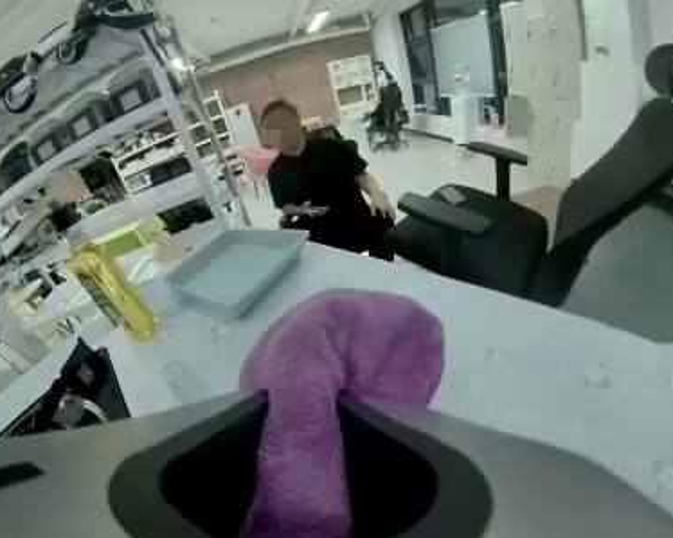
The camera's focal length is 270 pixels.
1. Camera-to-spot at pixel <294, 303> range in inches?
12.5
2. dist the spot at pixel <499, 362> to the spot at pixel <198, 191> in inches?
49.9
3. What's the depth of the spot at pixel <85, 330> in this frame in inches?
14.3
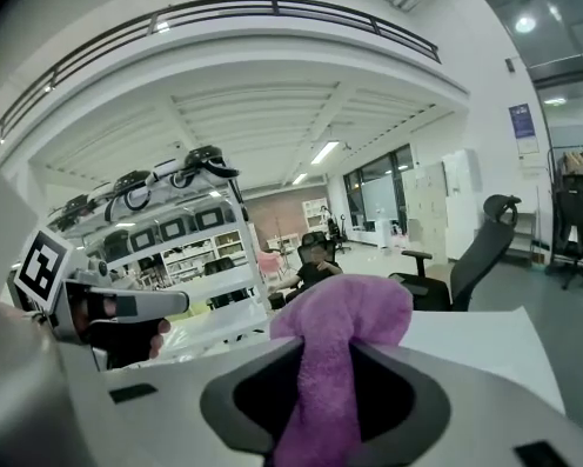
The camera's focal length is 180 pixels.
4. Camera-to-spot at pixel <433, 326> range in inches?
12.9
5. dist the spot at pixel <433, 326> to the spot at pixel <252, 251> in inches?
45.8
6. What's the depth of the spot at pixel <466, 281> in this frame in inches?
23.9
